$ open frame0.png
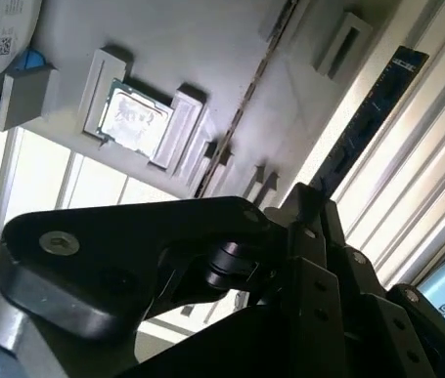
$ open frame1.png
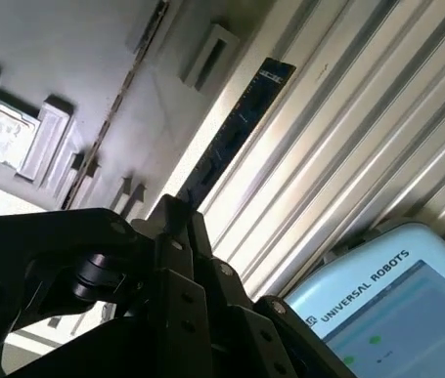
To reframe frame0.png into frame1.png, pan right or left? Right.
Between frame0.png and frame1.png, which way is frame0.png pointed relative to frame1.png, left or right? Left.
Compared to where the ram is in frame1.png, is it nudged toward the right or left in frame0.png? Right.
